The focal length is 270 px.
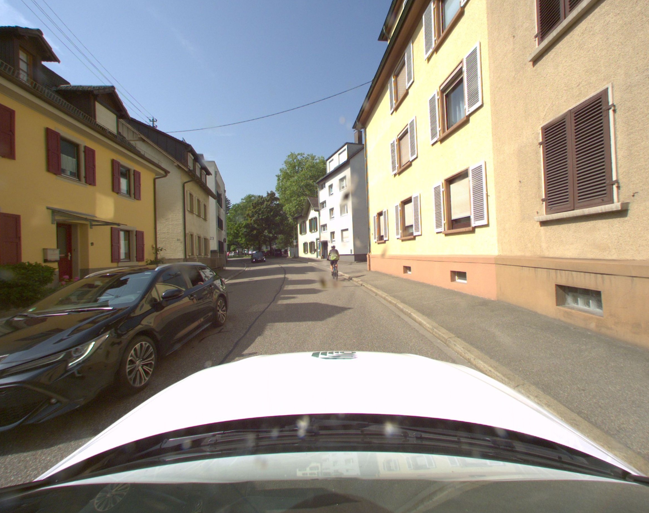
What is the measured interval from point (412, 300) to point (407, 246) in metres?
4.43

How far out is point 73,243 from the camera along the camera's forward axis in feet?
31.2

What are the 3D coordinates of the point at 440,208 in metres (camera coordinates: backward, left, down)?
(-8.35, -3.62, -1.49)

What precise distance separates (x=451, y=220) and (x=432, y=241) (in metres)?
1.09

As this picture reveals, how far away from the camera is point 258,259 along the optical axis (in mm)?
39427

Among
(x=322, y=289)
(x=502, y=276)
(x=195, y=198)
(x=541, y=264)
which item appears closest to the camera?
(x=541, y=264)

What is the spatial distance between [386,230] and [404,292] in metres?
5.53

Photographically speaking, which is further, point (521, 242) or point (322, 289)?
point (322, 289)

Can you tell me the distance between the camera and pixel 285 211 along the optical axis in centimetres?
5496

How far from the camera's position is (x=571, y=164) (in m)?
4.03

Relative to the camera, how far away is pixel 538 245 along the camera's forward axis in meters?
4.85

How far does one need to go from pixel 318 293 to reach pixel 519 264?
608cm

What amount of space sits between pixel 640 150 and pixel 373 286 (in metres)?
7.68

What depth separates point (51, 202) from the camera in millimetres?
8232

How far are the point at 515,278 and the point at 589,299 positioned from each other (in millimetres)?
1364

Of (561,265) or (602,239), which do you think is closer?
(602,239)

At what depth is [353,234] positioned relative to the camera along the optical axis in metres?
27.7

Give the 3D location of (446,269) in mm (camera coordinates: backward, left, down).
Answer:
(-8132, -3698, 391)

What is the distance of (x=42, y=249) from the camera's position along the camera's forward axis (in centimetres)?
797

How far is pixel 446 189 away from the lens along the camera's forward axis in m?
8.13

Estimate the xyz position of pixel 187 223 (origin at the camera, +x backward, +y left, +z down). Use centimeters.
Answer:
(-1804, 899, -213)

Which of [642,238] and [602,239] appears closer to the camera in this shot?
[642,238]

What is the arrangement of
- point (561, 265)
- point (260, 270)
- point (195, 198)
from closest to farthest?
1. point (561, 265)
2. point (195, 198)
3. point (260, 270)
